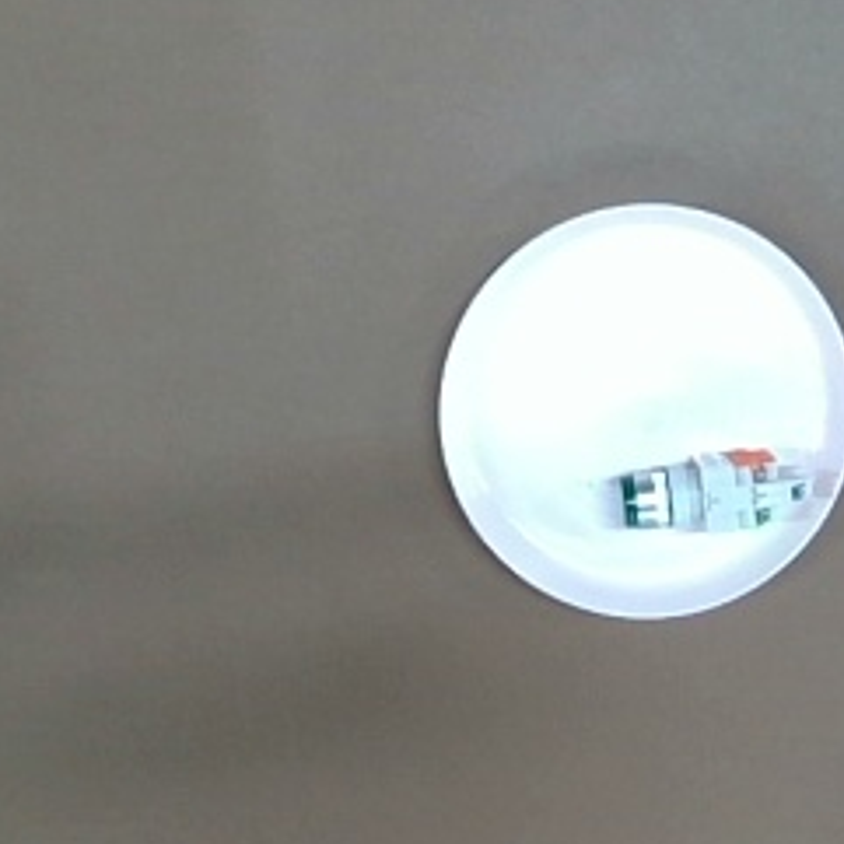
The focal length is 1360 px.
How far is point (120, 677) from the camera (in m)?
0.63
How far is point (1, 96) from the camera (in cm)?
60.1
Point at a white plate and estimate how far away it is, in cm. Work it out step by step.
Location: (646, 334)
Edges: (502, 558), (794, 266)
Size in pixels = √((794 - 502)² + (558 - 266)²) = 413 px
Real size ≈ 18.5 cm
Depth = focal length × real size / size in pixels = 1360 × 18.5 / 413 = 60.9 cm
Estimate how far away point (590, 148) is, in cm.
60.5
